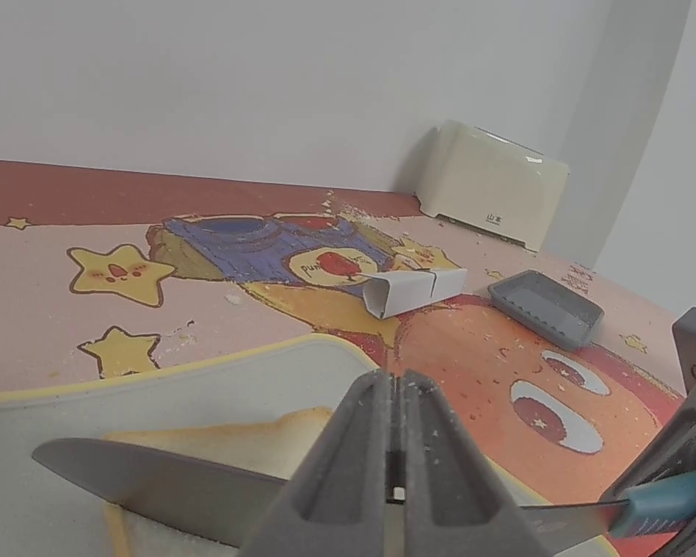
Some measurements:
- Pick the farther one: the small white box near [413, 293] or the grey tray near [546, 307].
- The grey tray.
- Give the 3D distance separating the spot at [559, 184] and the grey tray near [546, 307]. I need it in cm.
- 31.5 centimetres.
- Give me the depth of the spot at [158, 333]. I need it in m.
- 0.184 metres.
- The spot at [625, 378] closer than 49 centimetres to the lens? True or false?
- True.
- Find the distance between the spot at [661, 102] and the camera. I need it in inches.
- 36.6 inches.
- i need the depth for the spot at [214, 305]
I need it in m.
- 0.220 metres.
